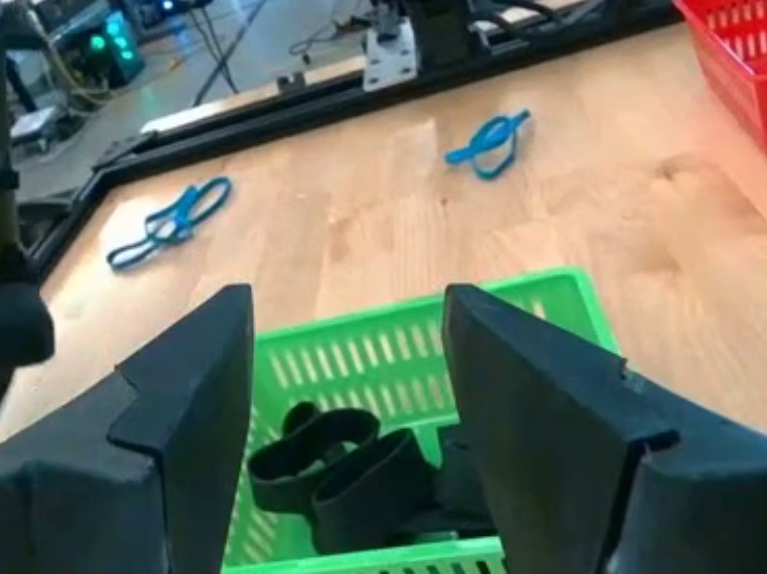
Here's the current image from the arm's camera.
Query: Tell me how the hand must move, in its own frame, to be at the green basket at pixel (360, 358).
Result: right 17 mm, down 102 mm and forward 149 mm
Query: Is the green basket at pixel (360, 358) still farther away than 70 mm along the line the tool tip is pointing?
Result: yes
